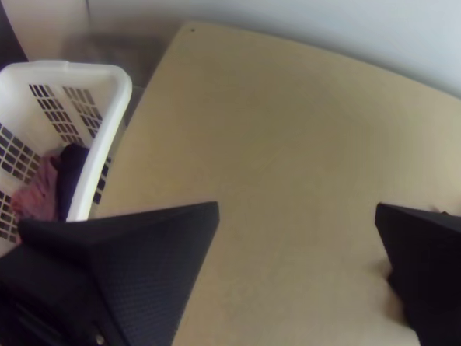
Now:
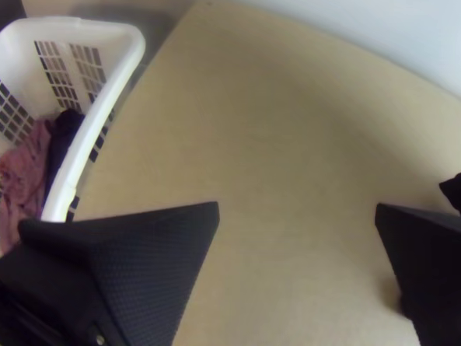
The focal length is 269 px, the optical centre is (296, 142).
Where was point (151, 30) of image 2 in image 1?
[142, 57]
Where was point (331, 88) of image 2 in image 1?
[322, 107]
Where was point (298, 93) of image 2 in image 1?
[287, 118]
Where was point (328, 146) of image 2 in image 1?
[321, 170]
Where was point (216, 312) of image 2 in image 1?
[222, 338]
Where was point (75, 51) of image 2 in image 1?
[69, 92]
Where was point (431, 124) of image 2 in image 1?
[428, 132]
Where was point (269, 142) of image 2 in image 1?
[261, 174]
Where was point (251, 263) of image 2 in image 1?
[251, 293]
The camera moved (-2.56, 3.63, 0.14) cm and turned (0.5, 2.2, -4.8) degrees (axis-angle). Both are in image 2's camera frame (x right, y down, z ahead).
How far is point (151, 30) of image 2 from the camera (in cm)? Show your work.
Match in image 1: (142, 57)
Lens distortion: too large to triangulate
Depth by eye ≈ 62.3 cm
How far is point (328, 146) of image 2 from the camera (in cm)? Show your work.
Match in image 1: (321, 170)
Lens distortion: small
Corrected for the turn = (321, 170) rotated by (-0.5, -2.2, 4.8) degrees = (308, 174)
Disparity in y = 174 - 146 = 28 px
Pixels from centre = 174 - 142 = 32 px
Depth = (focal length * move down - pixels from centre * move ahead) / disparity = (269 * 3.63 - 32 * 0.14) / 28 = (976.47 - 4.48) / 28 = 971.99 / 28 = 34.7 cm
